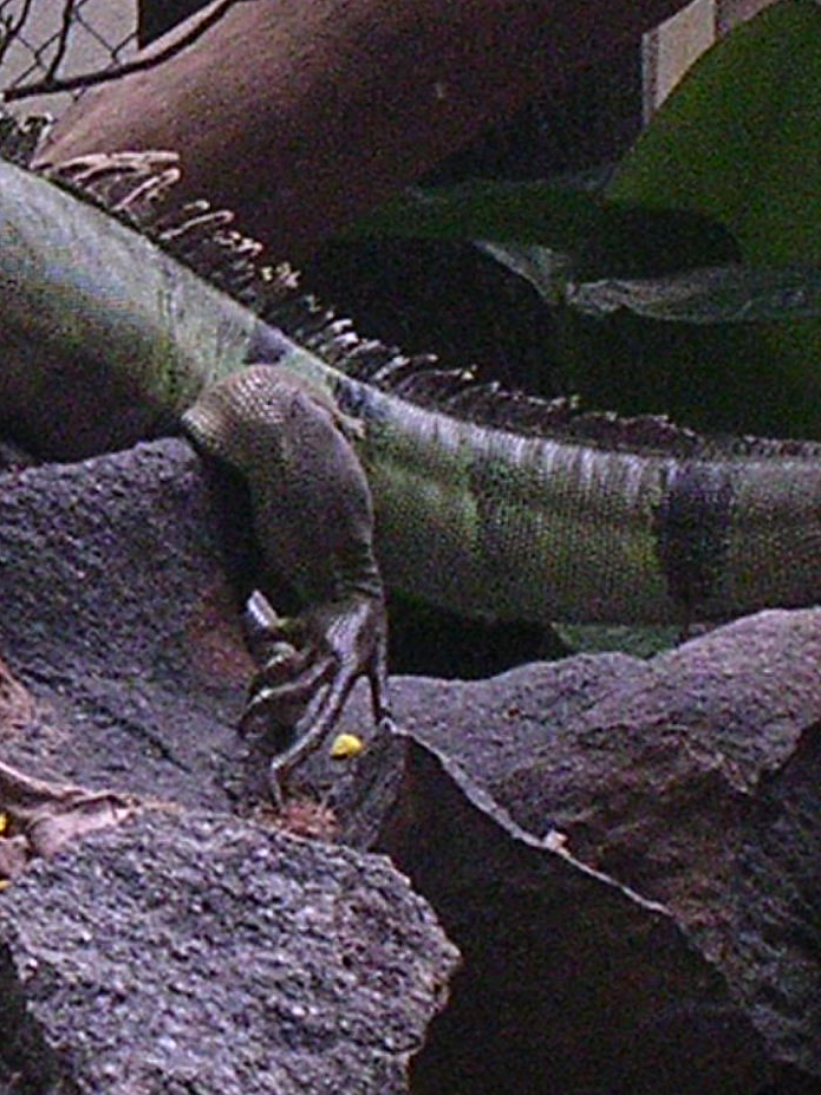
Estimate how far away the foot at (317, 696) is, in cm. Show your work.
Endpoints: (275, 611), (276, 799)
True size: about 7.0 cm
Size in the image = sqrt((276 - 275)^2 + (799 - 611)^2) = 188 px
Focal length: about 8770 px
Depth = focal length * true size / size in the image = 8770 * 7.0 / 188 = 326.5 cm
